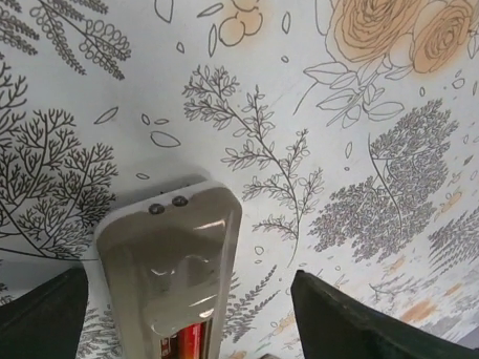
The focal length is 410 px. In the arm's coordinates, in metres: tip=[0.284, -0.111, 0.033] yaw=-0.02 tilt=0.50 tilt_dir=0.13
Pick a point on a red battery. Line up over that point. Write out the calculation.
Red battery: at (188, 336)
Spot straight below the gripper: (189, 280)
Offset right in the image ≈ -0.002 m
Offset up in the image ≈ -0.032 m
Image right, in the arm's axes = (cos(yaw), sin(yaw)) = (cos(-0.02), sin(-0.02)) = (1.000, -0.020)
Image up, in the arm's axes = (-sin(yaw), cos(yaw)) = (0.020, 1.000)
Move = offset right * image right + offset up * image up = -0.002 * (1.000, -0.020) + (-0.032) * (0.020, 1.000) = (-0.003, -0.032) m
Goal = tip + move = (0.284, -0.111) + (-0.003, -0.032) = (0.281, -0.143) m
Distance to move = sqrt((-0.003)^2 + (-0.032)^2) = 0.032 m
Lined up before the move (within 0.02 m)? 0.032 >= 0.02, so no
